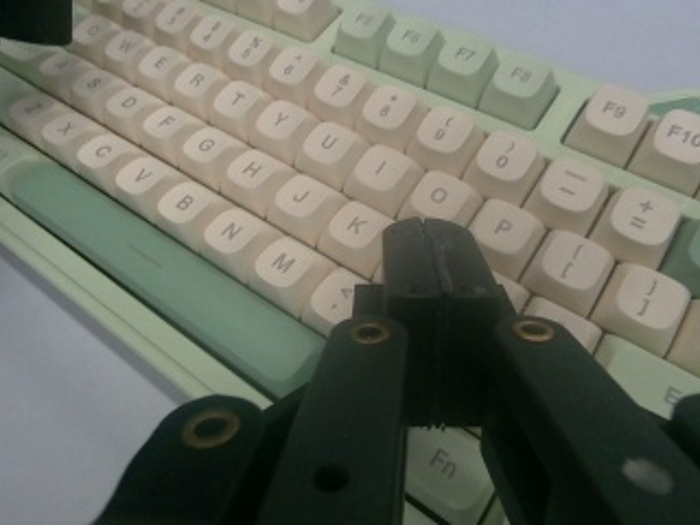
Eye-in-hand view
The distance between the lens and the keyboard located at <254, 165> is 143 mm.
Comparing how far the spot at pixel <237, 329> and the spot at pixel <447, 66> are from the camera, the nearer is the spot at pixel <237, 329>.
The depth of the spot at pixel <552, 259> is 113 mm.
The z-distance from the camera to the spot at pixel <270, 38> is 163 mm.
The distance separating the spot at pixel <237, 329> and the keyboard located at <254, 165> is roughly 50 mm.
